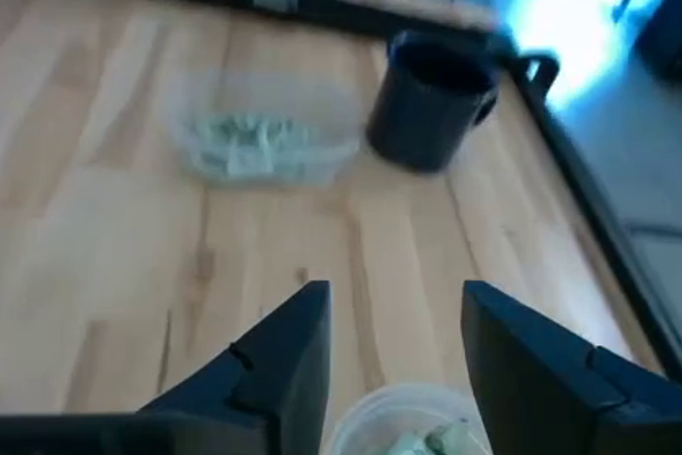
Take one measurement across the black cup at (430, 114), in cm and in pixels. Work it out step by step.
Actual span ≈ 12.1 cm
Edges: (415, 171), (450, 43)
Span in pixels = sqrt((450 - 415)^2 + (171 - 43)^2) = 133 px
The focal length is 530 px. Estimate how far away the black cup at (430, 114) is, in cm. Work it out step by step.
Depth = focal length * actual span / span in pixels = 530 * 12.1 / 133 = 48.2 cm
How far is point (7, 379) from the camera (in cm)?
27.1
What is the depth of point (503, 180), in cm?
51.8
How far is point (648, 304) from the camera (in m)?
0.43
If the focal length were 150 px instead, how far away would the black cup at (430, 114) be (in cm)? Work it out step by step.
Depth = focal length * actual span / span in pixels = 150 * 12.1 / 133 = 13.6 cm
